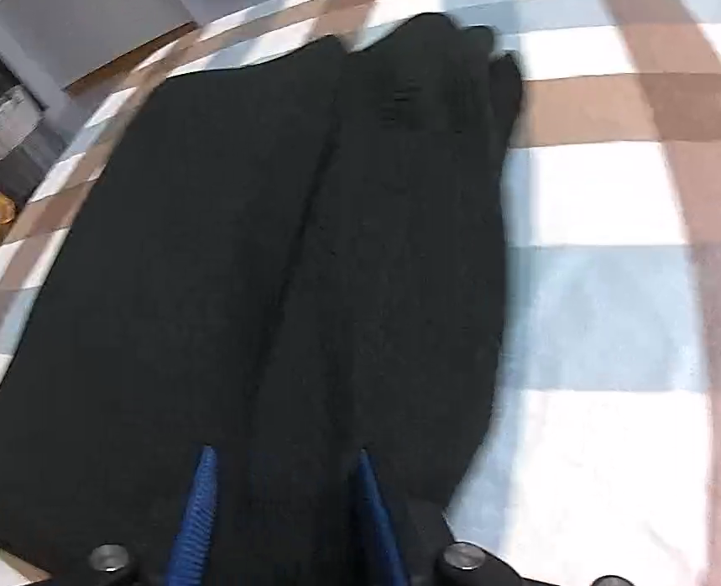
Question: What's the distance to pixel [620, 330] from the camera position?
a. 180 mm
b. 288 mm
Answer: a. 180 mm

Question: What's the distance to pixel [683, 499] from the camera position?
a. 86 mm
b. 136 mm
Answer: b. 136 mm

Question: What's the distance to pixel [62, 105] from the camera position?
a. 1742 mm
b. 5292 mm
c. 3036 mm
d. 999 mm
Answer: c. 3036 mm

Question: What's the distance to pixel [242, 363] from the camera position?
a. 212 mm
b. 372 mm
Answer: a. 212 mm

